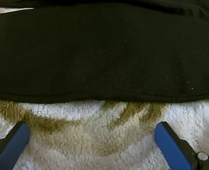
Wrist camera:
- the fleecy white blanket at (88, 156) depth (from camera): 0.099 m
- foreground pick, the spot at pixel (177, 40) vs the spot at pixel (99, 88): the spot at pixel (99, 88)
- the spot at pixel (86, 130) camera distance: 0.112 m
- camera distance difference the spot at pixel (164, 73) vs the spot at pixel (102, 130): 0.032 m
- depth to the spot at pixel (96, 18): 0.197 m
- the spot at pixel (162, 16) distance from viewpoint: 0.228 m
